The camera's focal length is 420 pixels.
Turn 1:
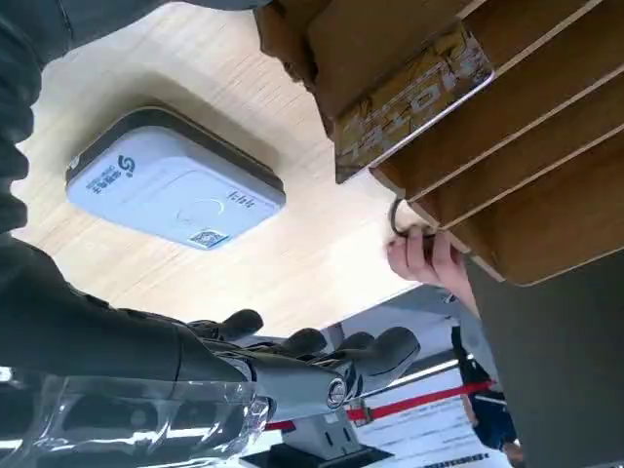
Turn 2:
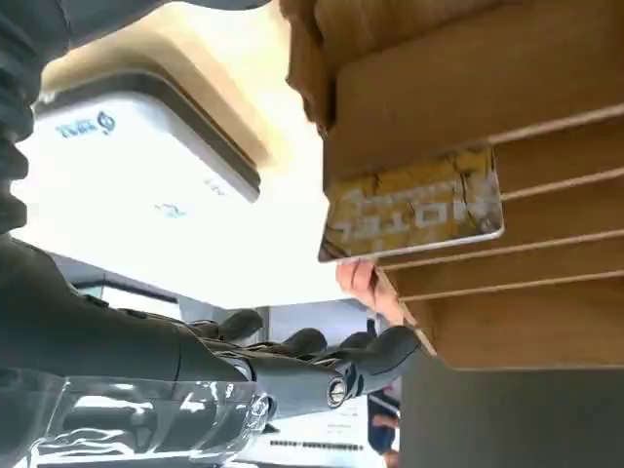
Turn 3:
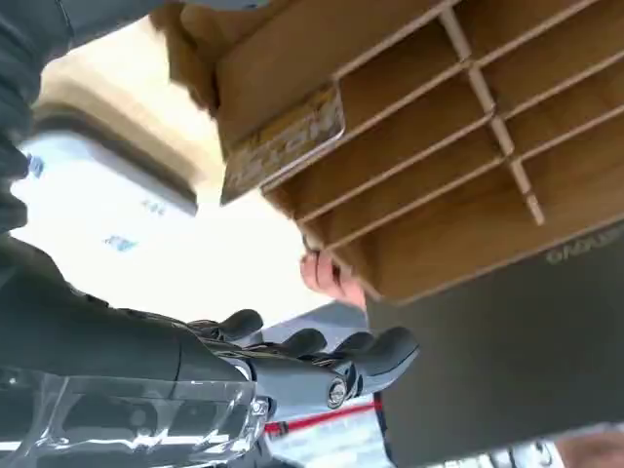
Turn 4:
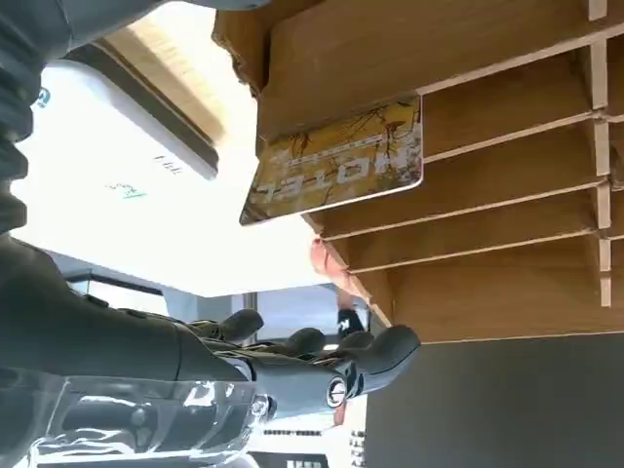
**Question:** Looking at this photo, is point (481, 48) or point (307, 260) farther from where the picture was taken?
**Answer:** Point (307, 260).

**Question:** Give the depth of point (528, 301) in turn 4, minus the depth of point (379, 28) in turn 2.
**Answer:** 4.5 cm.

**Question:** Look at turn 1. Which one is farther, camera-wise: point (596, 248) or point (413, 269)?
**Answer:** Point (413, 269).

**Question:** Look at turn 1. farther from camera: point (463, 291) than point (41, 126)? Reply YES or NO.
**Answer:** YES.

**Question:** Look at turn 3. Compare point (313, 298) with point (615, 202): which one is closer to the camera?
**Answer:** Point (615, 202).

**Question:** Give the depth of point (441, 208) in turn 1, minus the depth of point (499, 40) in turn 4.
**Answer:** 8.7 cm.

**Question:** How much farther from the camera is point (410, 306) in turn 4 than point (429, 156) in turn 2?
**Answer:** 9.2 cm.

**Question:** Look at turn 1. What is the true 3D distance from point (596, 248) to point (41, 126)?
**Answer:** 29.3 cm.

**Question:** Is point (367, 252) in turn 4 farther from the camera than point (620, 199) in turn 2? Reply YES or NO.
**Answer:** YES.

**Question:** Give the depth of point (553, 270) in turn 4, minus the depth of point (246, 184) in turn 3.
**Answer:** 4.9 cm.

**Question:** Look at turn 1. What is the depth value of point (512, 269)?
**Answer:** 22.2 cm.

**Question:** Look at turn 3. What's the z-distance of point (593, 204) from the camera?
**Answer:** 21.5 cm.

